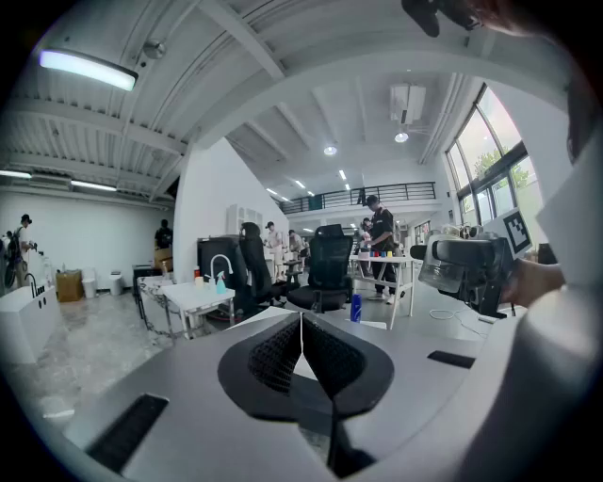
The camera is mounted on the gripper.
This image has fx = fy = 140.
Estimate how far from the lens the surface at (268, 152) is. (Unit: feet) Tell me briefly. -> Around 23.0 feet.
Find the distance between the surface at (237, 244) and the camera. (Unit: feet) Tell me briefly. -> Roughly 5.7 feet from the viewpoint.
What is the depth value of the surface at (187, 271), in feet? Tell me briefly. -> Maybe 5.0 feet.
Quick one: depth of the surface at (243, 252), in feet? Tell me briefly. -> 5.2 feet.
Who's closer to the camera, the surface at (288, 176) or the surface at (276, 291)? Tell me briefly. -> Looks like the surface at (276, 291).
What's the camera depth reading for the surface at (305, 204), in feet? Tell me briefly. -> Maybe 24.3 feet.
